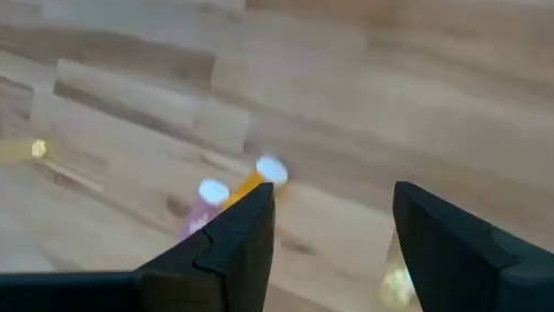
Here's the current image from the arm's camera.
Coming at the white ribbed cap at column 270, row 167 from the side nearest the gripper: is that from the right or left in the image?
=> right
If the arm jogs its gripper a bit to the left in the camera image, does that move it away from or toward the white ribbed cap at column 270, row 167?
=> toward
